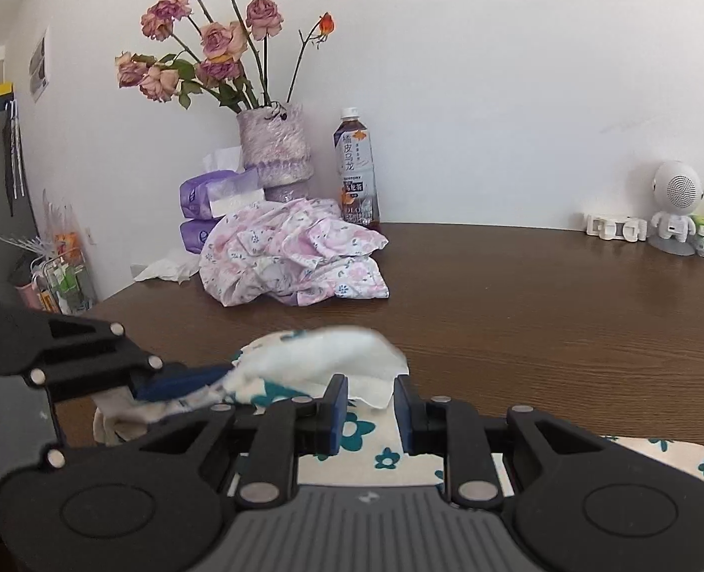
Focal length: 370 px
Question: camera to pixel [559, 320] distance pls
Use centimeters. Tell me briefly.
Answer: Pixel [559, 320] appears at a camera distance of 30.5 centimeters.

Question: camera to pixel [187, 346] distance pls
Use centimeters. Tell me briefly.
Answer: Pixel [187, 346] appears at a camera distance of 35.7 centimeters.

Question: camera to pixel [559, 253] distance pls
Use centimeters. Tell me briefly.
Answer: Pixel [559, 253] appears at a camera distance of 44.6 centimeters.

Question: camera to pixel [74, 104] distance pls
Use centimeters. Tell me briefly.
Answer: Pixel [74, 104] appears at a camera distance of 114.1 centimeters.

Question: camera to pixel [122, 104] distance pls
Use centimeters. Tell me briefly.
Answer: Pixel [122, 104] appears at a camera distance of 96.9 centimeters.

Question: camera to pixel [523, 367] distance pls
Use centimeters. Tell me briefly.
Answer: Pixel [523, 367] appears at a camera distance of 25.7 centimeters.

